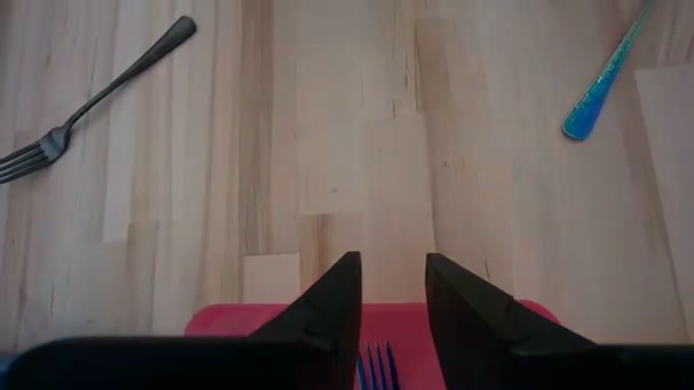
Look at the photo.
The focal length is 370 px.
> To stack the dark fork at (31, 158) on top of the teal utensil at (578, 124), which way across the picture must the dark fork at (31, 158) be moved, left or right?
right
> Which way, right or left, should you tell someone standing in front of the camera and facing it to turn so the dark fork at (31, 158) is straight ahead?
right
